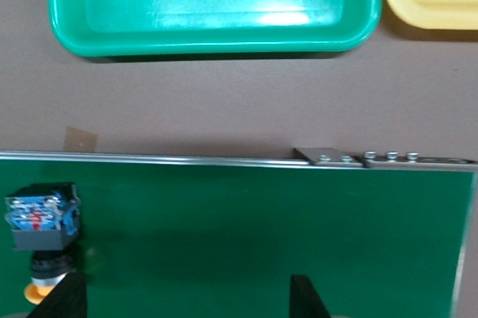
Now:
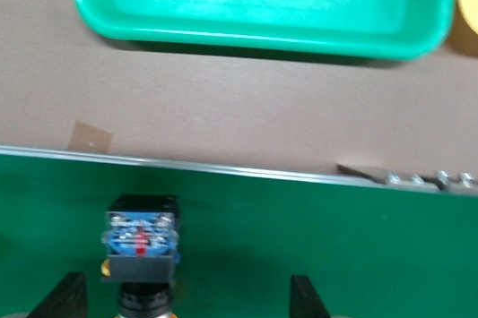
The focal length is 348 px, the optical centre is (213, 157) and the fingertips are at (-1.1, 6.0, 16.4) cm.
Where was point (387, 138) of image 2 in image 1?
[337, 119]
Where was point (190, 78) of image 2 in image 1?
[158, 82]
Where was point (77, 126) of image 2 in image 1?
[69, 130]
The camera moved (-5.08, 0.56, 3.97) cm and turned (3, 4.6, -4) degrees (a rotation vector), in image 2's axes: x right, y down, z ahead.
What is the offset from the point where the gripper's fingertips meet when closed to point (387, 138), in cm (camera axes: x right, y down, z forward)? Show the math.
In image 1: (337, 119)
Lens distortion: small
Corrected for the turn = (337, 119) rotated by (-3, -4.6, 4) degrees = (308, 146)
Disparity in x = 308 − 387 = -79 px
Pixels from centre = 308 − 213 = 95 px
Depth = (focal length × move right − pixels from centre × move ahead) / disparity = (348 × (-5.08) − 95 × 3.97) / (-79) = (-1767.84 − 377.15) / (-79) = -2144.99 / (-79) = 27.2 cm
Right of the camera = (x − centre x) × depth / focal length = (387 − 213) × 27.2 / 348 = 13.6 cm
Down from the camera = (y − centre y) × depth / focal length = (138 − 157) × 27.2 / 348 = -1.5 cm
Offset = (right, down, depth) − fingertips = (13.6, -1.5, 27.2) − (-1.1, 6.0, 16.4) = (14.7, -7.5, 10.8) cm
Would closing now pinch that exact spot? no
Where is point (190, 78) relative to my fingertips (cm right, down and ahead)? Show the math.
In image 1: (158, 82)
Lens distortion: small
Corrected for the turn = (158, 82) rotated by (-3, -4.6, 4) degrees = (134, 95)
Disparity in x = 134 − 190 = -56 px
Pixels from centre = 134 − 213 = -79 px
Depth = (focal length × move right − pixels from centre × move ahead) / disparity = (348 × (-5.08) − (-79) × 3.97) / (-56) = (-1767.84 − (-313.63)) / (-56) = -1454.21 / (-56) = 26.0 cm
Right of the camera = (x − centre x) × depth / focal length = (190 − 213) × 26.0 / 348 = -1.7 cm
Down from the camera = (y − centre y) × depth / focal length = (78 − 157) × 26.0 / 348 = -5.9 cm
Offset = (right, down, depth) − fingertips = (-1.7, -5.9, 26.0) − (-1.1, 6.0, 16.4) = (-0.6, -11.9, 9.6) cm
Would closing now pinch that exact spot? no
